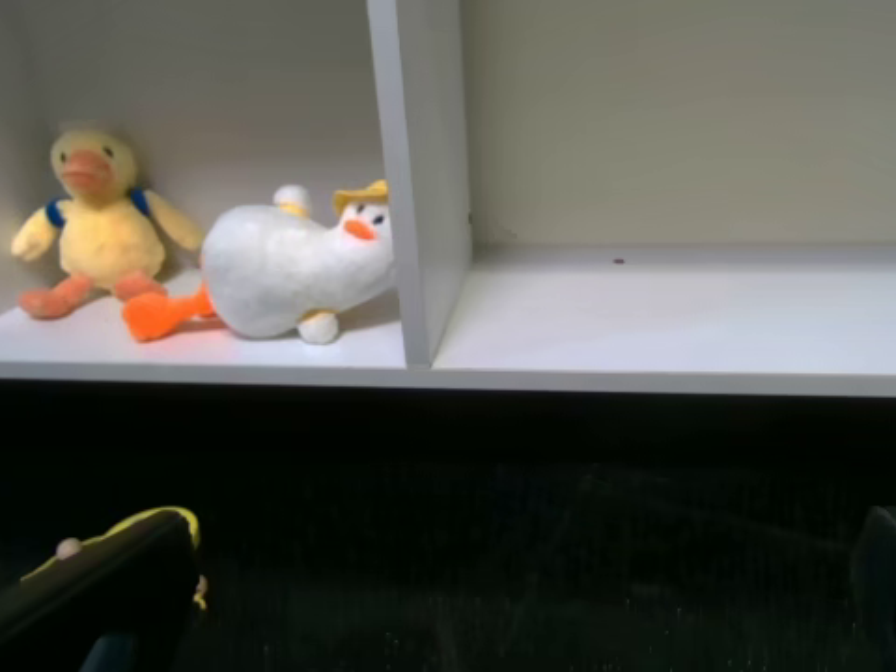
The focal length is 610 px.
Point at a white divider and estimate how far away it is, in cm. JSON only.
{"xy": [428, 112], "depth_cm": 31.6}
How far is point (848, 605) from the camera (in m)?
0.285
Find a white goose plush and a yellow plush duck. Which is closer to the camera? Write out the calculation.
White goose plush: pixel (292, 271), depth ~ 33.2 cm
Yellow plush duck: pixel (109, 249), depth ~ 41.6 cm
Depths: 33.2 < 41.6
Closer to the camera: white goose plush
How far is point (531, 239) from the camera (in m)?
0.492
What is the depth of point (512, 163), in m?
0.465
